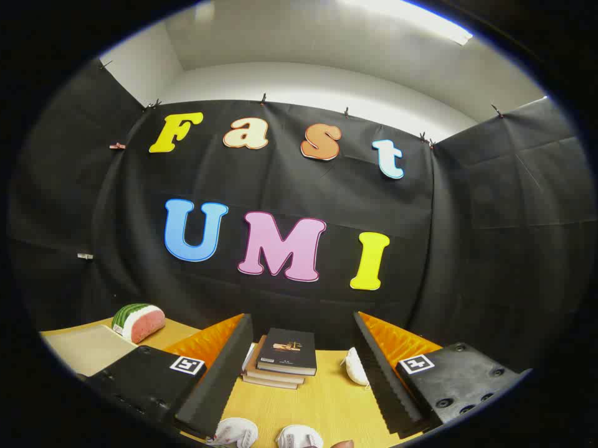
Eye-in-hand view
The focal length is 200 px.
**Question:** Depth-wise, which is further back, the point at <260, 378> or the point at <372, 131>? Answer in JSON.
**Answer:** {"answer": "point at <372, 131>"}

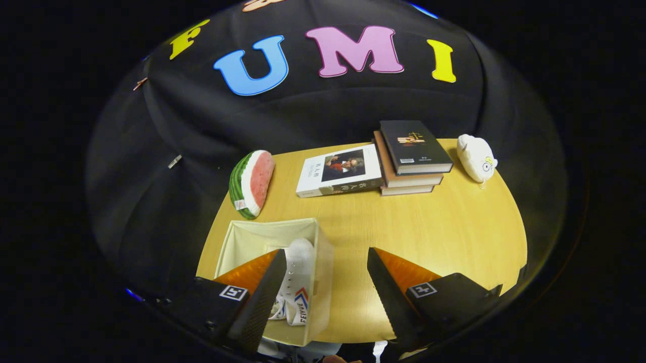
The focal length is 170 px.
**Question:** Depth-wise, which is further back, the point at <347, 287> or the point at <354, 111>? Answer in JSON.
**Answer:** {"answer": "point at <354, 111>"}

